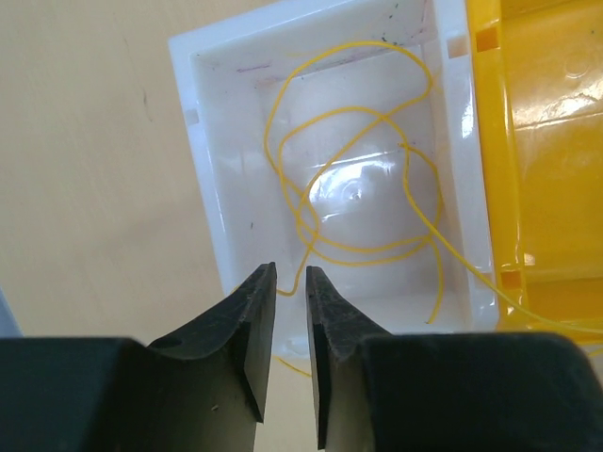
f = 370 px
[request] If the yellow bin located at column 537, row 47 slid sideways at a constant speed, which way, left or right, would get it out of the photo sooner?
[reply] right
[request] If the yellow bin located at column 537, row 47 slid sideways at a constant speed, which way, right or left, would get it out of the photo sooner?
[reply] right
